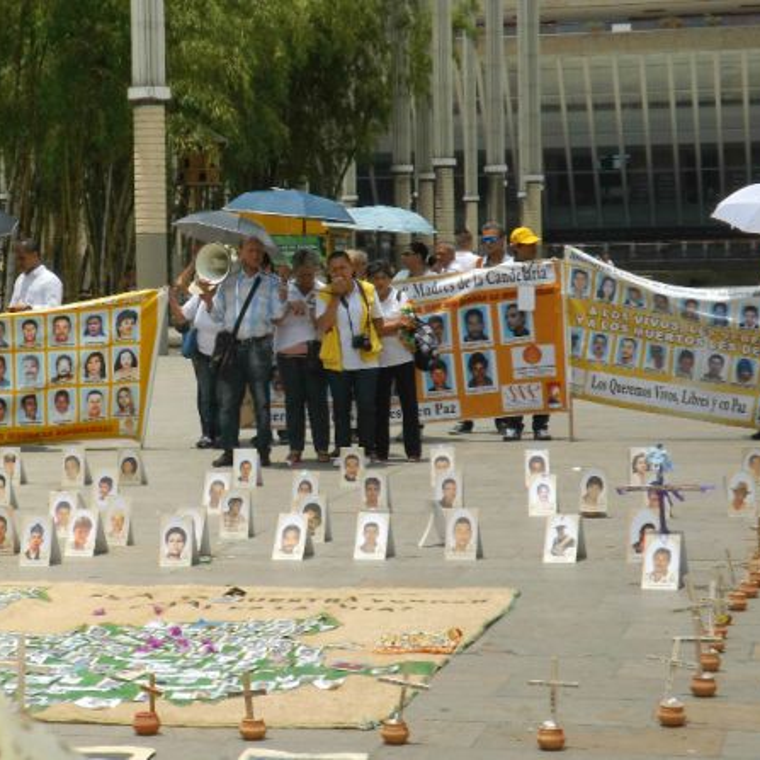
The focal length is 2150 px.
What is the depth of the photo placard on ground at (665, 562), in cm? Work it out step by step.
Endpoints: (662, 533), (662, 591)
Physical span ≈ 22.7 cm
Apparent span = 591 - 533 = 58 px
Distance = focal length * physical span / apparent span = 2150 * 22.7 / 58 = 841.5 cm
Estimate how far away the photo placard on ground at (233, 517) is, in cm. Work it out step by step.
Endpoints: (236, 487), (235, 540)
Physical span ≈ 25.2 cm
Apparent span = sqrt((236 - 235)^2 + (540 - 487)^2) = 53 px
Distance = focal length * physical span / apparent span = 2150 * 25.2 / 53 = 1022.3 cm
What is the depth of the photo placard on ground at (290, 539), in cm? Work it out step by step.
Endpoints: (291, 512), (291, 561)
Physical span ≈ 21.5 cm
Apparent span = 561 - 512 = 49 px
Distance = focal length * physical span / apparent span = 2150 * 21.5 / 49 = 943.4 cm
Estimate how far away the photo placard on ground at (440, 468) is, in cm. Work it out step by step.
Endpoints: (433, 446), (436, 487)
Physical span ≈ 21.9 cm
Apparent span = sqrt((436 - 433)^2 + (487 - 446)^2) = 41 px
Distance = focal length * physical span / apparent span = 2150 * 21.9 / 41 = 1148.4 cm
